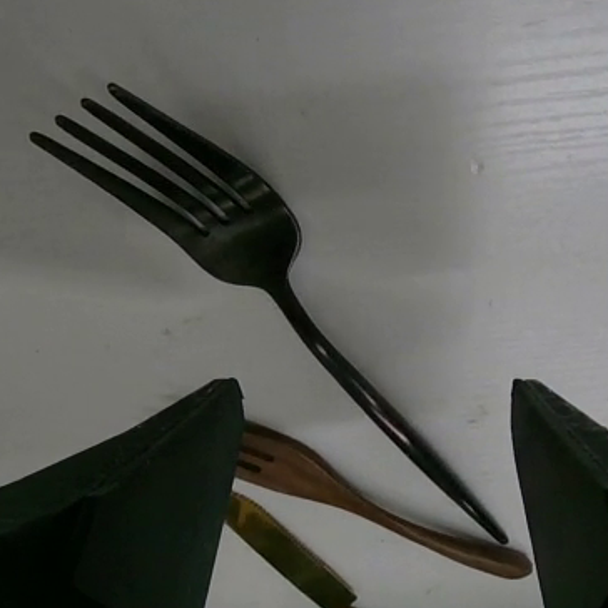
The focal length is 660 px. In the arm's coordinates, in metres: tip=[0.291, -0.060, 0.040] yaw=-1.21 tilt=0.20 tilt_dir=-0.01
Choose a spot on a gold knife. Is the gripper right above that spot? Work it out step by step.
Gold knife: pixel (261, 530)
Where the gripper would land: (366, 311)
Error right in the image ≈ -0.042 m
Error up in the image ≈ -0.100 m
Image right, in the arm's axes = (cos(yaw), sin(yaw)) = (cos(-1.21), sin(-1.21)) = (0.353, -0.936)
Image up, in the arm's axes = (-sin(yaw), cos(yaw)) = (0.936, 0.353)
Move = error right * image right + error up * image up = -0.042 * (0.353, -0.936) + (-0.100) * (0.936, 0.353) = (-0.108, 0.004) m
New position = tip + move = (0.291, -0.060) + (-0.108, 0.004) = (0.183, -0.056) m
Length of the move = sqrt((-0.108)^2 + 0.004^2) = 0.108 m
Lined up (within 0.02 m)? 0.108 >= 0.02, so no
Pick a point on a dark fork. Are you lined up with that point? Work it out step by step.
Dark fork: pixel (219, 211)
Where the gripper would land: (366, 311)
Error right in the image ≈ -0.031 m
Error up in the image ≈ 0.035 m
Image right, in the arm's axes = (cos(yaw), sin(yaw)) = (cos(-1.21), sin(-1.21)) = (0.353, -0.936)
Image up, in the arm's axes = (-sin(yaw), cos(yaw)) = (0.936, 0.353)
Move = error right * image right + error up * image up = -0.031 * (0.353, -0.936) + 0.035 * (0.936, 0.353) = (0.022, 0.041) m
New position = tip + move = (0.291, -0.060) + (0.022, 0.041) = (0.313, -0.019) m
Length of the move = sqrt(0.022^2 + 0.041^2) = 0.047 m
Lined up (within 0.02 m)? 0.047 >= 0.02, so no
